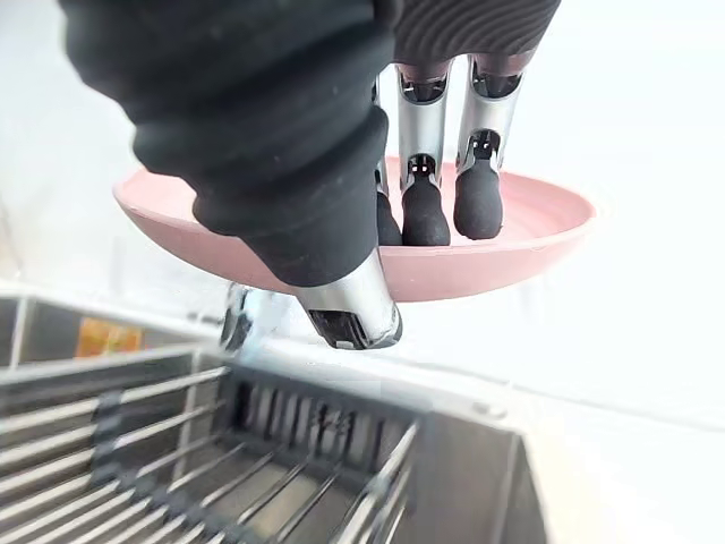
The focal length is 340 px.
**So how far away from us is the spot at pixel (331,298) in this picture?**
7.8 centimetres.

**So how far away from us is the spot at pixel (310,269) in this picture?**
7.0 centimetres.

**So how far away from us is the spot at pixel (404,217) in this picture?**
13.9 centimetres.

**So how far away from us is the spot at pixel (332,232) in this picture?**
6.4 centimetres.

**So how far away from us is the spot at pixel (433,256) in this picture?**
8.9 centimetres.

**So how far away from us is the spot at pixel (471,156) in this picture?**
13.9 centimetres.

